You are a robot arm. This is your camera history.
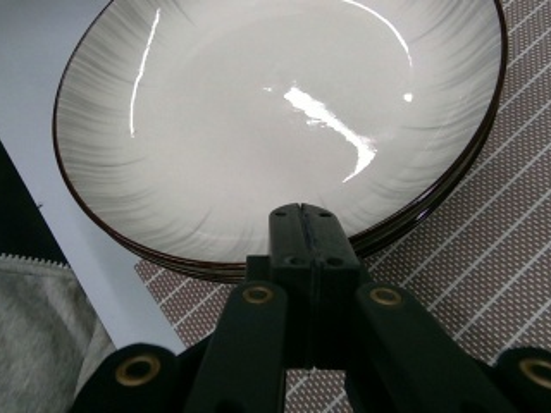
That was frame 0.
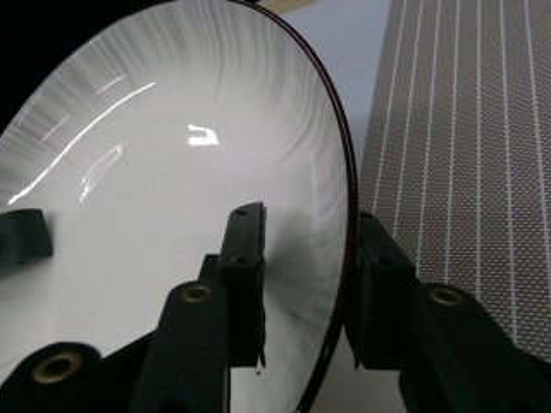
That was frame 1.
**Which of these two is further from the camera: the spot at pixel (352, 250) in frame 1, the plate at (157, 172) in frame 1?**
The plate at (157, 172) in frame 1 is further away.

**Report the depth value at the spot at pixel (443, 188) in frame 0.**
Approximately 9.8 cm.

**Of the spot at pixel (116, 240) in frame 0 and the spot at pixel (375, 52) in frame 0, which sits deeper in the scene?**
Looks like the spot at pixel (375, 52) in frame 0.

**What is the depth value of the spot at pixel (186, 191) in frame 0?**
Approximately 16.8 cm.

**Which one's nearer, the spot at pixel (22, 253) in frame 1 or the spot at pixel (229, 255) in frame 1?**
I'd say the spot at pixel (229, 255) in frame 1.

